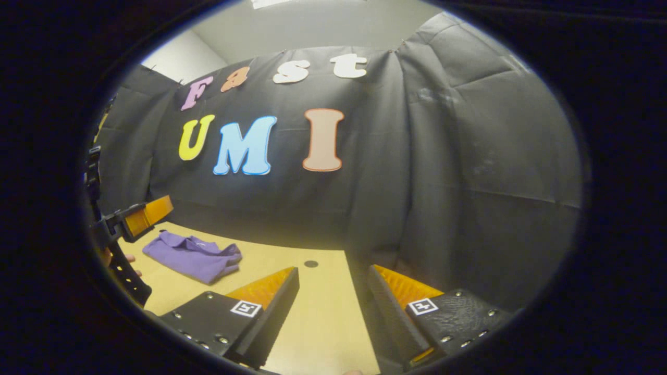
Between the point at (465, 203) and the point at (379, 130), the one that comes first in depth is the point at (465, 203).
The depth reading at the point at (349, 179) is 66 centimeters.
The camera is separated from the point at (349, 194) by 67 centimeters.
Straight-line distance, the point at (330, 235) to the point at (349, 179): 28 centimeters.
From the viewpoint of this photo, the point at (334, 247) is 69 centimeters away.
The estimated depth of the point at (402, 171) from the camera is 58 centimeters.
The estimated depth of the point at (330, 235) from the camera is 69 centimeters.
